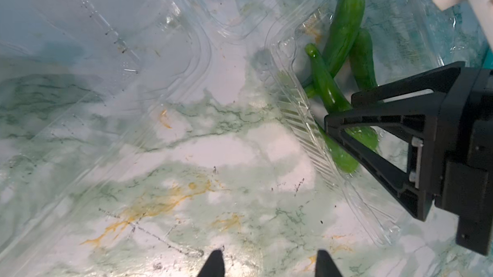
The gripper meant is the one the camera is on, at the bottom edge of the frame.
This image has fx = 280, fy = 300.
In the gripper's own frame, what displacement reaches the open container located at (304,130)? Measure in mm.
right by 33, down by 27 and forward by 132
